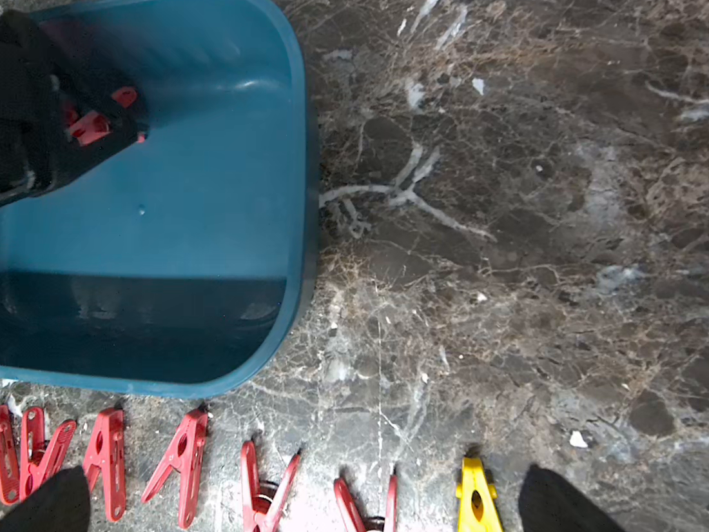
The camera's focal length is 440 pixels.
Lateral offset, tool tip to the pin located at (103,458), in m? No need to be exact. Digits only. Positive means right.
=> -0.11
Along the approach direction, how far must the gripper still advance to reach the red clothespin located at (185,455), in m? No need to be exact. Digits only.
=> 0.10
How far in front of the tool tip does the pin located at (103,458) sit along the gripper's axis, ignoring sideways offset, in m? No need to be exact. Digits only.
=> 0.11
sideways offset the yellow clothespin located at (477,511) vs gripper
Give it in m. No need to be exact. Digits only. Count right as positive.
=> +0.08
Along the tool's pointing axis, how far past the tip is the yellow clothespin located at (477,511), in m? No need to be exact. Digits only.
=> 0.06
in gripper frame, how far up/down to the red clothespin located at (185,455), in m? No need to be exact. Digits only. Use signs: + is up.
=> -0.11
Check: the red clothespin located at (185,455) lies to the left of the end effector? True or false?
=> true
